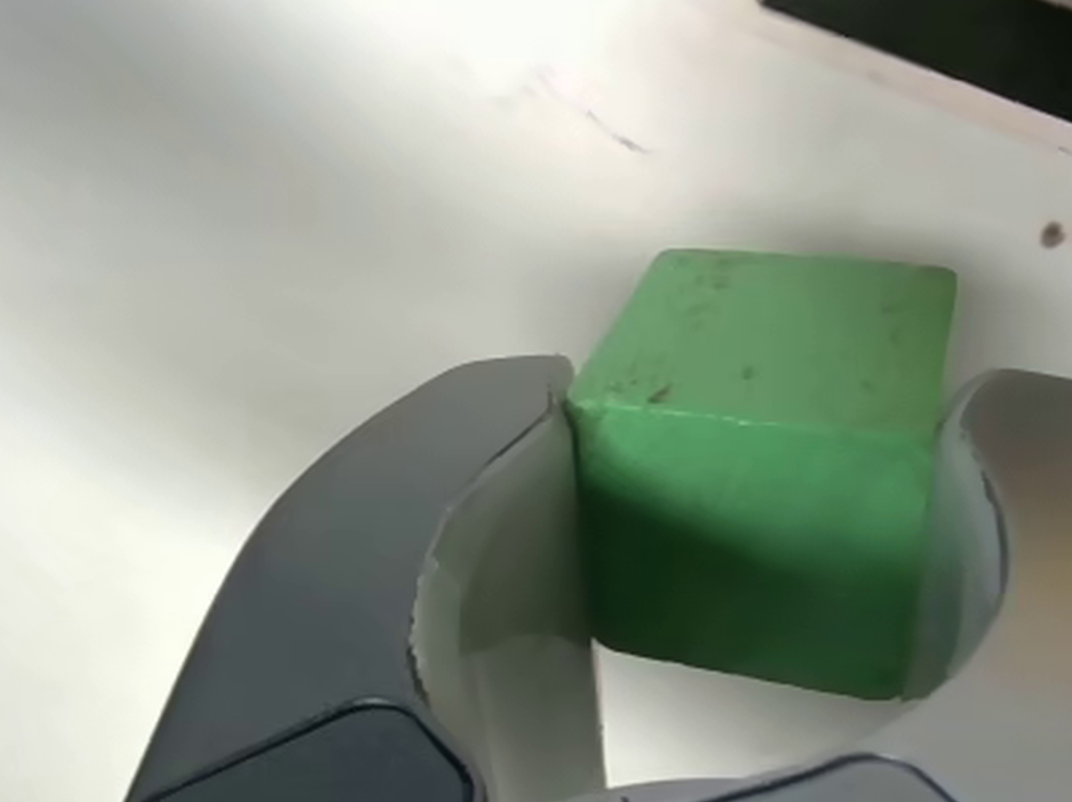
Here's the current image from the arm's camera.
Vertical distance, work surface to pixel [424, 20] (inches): 0.0
